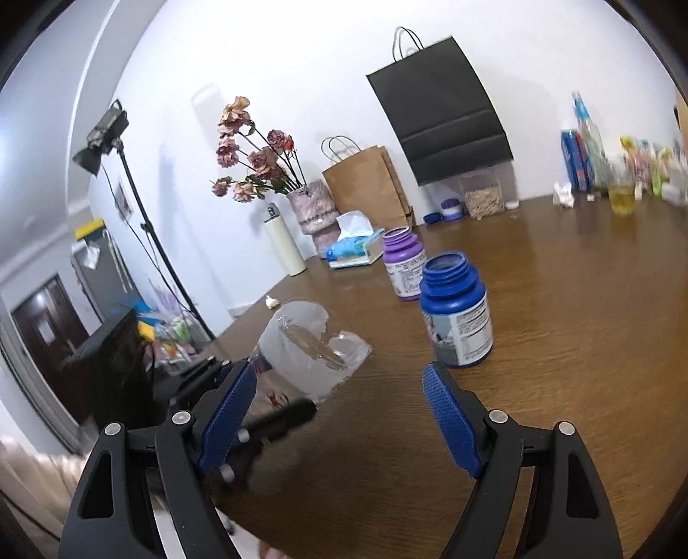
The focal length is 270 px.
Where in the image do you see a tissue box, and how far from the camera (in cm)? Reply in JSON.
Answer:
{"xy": [357, 247], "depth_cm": 58.9}

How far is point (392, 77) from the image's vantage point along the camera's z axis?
0.456 meters

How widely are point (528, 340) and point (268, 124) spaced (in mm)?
938

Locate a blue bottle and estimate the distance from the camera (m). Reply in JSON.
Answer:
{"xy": [458, 312], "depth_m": 0.198}

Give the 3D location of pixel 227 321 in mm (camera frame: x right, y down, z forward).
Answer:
(-693, 185, 1520)

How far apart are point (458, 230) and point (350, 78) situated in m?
0.532

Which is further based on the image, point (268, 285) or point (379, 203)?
point (268, 285)

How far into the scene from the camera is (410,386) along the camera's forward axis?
0.773 feet

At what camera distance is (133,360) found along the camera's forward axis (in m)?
0.141

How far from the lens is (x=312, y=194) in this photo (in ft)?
2.413

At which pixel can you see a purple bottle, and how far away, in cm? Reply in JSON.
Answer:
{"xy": [404, 262], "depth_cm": 35.1}

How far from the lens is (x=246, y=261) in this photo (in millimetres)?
1160

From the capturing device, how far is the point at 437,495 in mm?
129

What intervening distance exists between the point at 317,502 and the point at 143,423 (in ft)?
0.462

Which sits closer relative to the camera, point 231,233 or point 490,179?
point 490,179

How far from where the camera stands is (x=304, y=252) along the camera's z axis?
3.159 feet

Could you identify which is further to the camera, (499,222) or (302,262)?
(302,262)

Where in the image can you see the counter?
(559, 387)

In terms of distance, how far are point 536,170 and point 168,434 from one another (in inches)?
32.08

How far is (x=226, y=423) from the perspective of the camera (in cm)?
7.7

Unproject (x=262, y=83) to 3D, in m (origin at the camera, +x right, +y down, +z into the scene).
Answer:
(-0.270, -0.719, 0.675)
